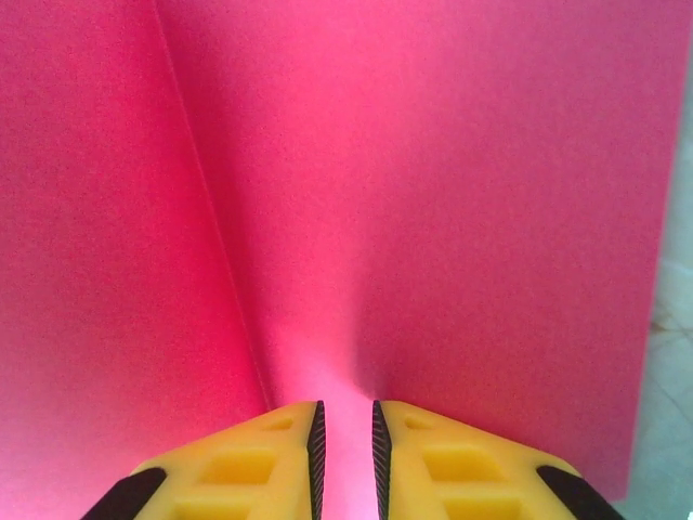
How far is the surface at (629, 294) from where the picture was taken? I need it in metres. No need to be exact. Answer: 0.05m.
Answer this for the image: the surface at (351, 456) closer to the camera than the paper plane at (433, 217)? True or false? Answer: False.
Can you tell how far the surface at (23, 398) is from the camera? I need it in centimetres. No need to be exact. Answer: 8cm.
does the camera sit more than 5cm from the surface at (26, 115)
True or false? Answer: True.
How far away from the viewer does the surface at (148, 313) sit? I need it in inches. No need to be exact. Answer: 4in.
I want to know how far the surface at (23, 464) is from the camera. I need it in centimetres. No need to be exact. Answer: 9cm.
